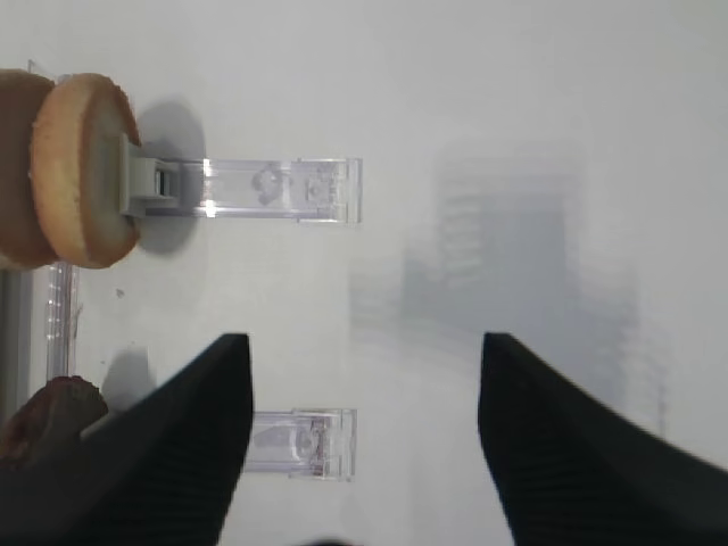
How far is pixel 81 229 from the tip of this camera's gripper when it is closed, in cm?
17.4

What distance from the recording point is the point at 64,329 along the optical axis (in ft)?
1.067

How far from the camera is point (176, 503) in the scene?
0.258 ft

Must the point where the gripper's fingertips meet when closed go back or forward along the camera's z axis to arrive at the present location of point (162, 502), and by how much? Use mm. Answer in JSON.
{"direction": "back", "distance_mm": 49}

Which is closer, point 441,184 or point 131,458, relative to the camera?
point 131,458

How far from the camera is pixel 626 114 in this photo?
0.333 meters

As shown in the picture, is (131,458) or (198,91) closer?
(131,458)

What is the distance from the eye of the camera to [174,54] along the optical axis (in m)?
0.326

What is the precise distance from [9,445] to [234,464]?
184 mm

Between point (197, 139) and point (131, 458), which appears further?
point (197, 139)

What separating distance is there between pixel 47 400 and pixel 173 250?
4.07 inches

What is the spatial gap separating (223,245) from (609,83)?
248mm

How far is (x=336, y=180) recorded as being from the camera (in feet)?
1.077

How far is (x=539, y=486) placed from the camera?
89mm

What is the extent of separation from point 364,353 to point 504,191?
12.7cm

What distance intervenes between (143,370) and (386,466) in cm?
15.3

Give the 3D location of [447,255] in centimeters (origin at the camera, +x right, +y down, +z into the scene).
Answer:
(4.8, 0.0, 33.0)

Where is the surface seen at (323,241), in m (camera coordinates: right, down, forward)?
(-0.026, -0.008, 0.328)

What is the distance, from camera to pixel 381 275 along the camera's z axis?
329 mm

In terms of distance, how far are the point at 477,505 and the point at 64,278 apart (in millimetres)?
276

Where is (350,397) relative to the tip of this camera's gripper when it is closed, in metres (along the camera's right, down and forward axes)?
(-0.009, 0.059, 0.206)

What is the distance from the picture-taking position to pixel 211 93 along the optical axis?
0.327 m

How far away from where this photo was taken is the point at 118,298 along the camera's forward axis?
325 mm

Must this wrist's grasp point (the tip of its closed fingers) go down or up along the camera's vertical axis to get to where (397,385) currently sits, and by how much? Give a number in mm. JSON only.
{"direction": "down", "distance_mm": 52}

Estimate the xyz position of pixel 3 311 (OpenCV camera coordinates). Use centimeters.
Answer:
(-20.7, 3.2, 31.9)
